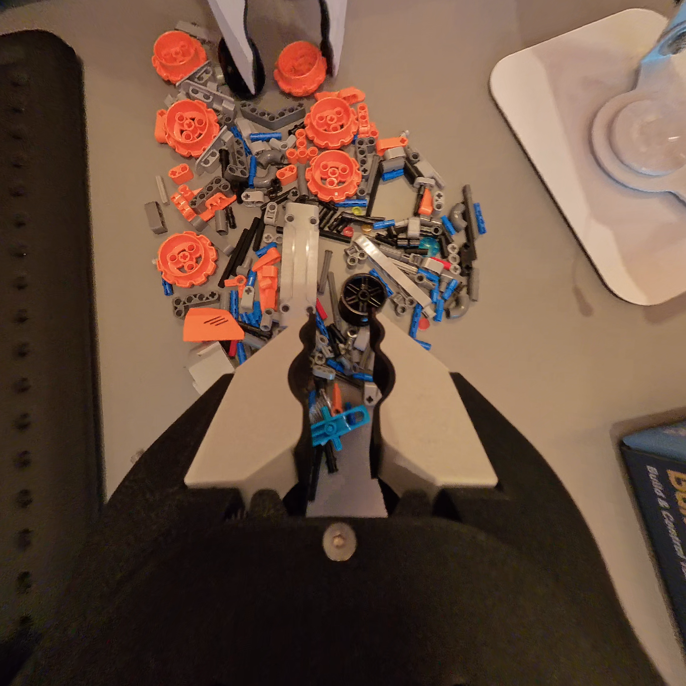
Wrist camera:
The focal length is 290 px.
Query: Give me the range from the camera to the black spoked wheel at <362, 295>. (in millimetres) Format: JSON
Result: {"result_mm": 191}
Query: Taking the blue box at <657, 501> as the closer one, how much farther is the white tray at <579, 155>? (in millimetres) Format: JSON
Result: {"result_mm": 50}
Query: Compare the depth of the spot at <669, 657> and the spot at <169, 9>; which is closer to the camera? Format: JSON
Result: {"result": "spot at <669, 657>"}
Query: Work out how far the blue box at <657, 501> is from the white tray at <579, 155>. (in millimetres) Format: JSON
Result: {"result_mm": 245}
